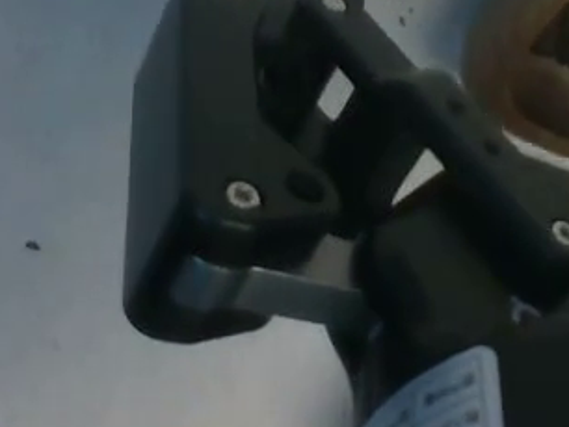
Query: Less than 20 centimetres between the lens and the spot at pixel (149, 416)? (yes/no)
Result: No
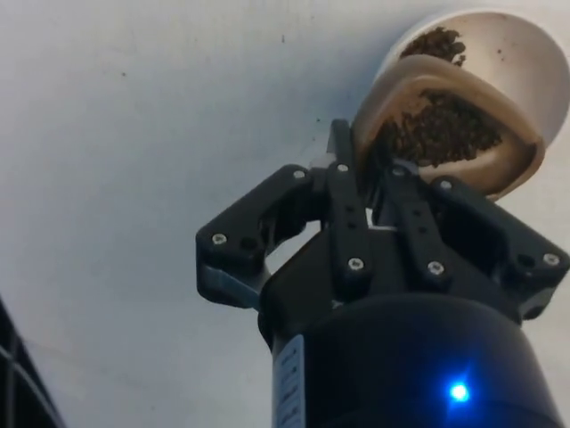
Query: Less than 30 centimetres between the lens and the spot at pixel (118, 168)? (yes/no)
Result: No
